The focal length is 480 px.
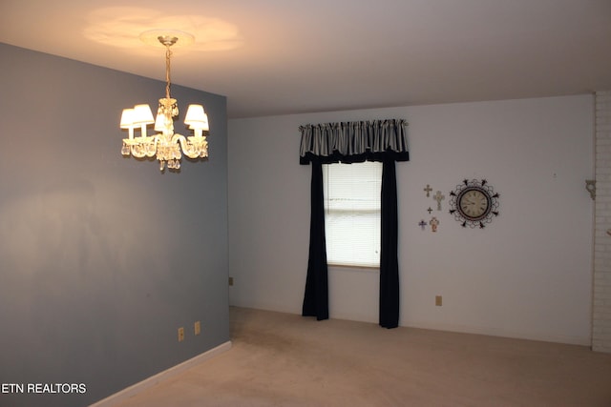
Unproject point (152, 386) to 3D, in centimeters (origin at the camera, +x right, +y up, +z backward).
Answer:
(-125, -150, -396)

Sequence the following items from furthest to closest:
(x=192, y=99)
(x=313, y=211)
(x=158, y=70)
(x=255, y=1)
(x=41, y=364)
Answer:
(x=313, y=211), (x=192, y=99), (x=158, y=70), (x=41, y=364), (x=255, y=1)

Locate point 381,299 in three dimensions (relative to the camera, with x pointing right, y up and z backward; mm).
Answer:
(872, -1108, -5562)

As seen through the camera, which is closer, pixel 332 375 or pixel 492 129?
pixel 332 375

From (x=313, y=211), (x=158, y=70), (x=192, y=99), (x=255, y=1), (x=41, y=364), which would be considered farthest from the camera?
(x=313, y=211)

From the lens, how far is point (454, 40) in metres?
2.95

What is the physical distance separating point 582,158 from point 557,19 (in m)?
2.74

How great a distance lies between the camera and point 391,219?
18.0 feet

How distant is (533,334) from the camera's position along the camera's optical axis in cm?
505

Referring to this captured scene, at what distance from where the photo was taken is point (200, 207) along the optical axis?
178 inches

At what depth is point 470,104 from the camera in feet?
17.2

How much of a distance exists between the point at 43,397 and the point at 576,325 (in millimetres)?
4775

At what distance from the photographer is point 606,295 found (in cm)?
469

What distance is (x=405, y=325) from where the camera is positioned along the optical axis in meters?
5.57

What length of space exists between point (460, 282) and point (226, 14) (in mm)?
4002

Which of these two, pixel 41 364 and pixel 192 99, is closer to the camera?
pixel 41 364

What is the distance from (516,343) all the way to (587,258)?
111cm

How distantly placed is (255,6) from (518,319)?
14.1 ft

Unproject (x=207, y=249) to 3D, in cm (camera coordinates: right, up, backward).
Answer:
(-93, -44, -461)

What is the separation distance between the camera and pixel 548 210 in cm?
498

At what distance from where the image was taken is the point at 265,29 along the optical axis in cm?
270

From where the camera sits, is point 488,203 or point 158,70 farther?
point 488,203

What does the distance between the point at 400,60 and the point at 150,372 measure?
3146 mm
